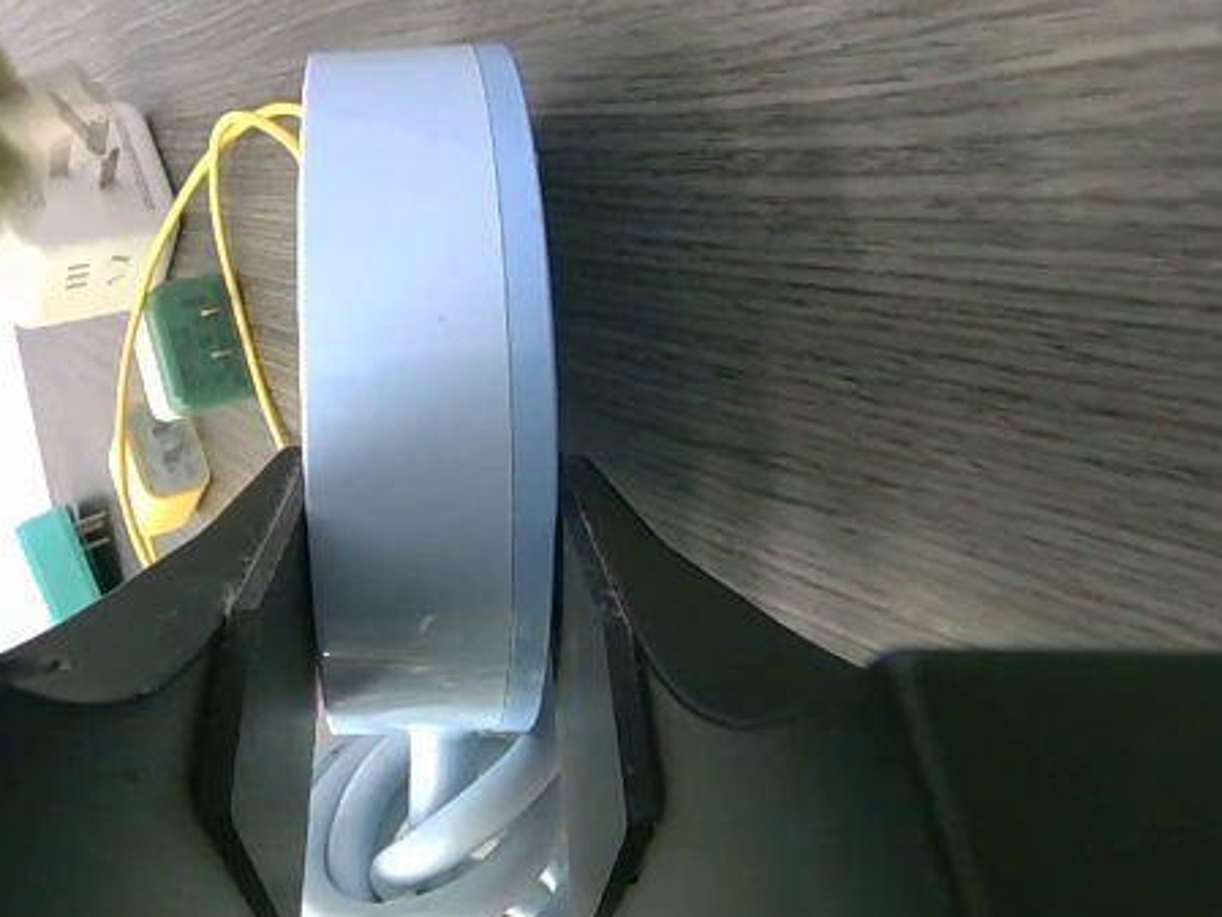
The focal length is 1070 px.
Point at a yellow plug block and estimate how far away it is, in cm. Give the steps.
Location: (167, 458)
Edges: (135, 405), (180, 525)
Apparent span = sqrt((180 - 135)^2 + (525 - 405)^2) = 128 px
Physical span ≈ 5.2 cm
Depth = focal length * physical span / apparent span = 1070 * 5.2 / 128 = 43.5 cm
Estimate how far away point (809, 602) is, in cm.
15.0
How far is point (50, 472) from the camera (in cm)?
77.9
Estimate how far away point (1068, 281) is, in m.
0.109
